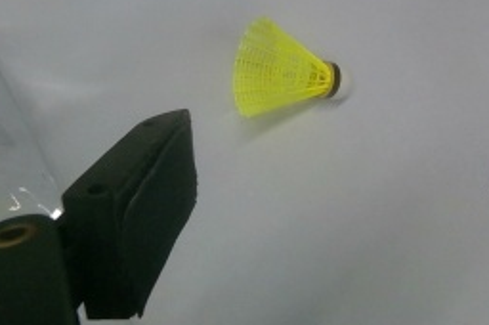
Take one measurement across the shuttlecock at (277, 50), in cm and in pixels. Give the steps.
Physical span ≈ 5.7 cm
Edges: (270, 19), (291, 104)
Span in pixels = √((291 − 270)² + (104 − 19)²) = 88 px
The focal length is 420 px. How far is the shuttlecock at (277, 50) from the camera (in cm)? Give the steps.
Depth = focal length × physical span ÷ span in pixels = 420 × 5.7 ÷ 88 = 27.2 cm
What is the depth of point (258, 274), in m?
0.26
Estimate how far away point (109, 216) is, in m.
0.06
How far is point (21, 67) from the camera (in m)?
0.26
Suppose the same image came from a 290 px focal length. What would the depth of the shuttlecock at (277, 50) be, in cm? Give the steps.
Depth = focal length × physical span ÷ span in pixels = 290 × 5.7 ÷ 88 = 18.8 cm
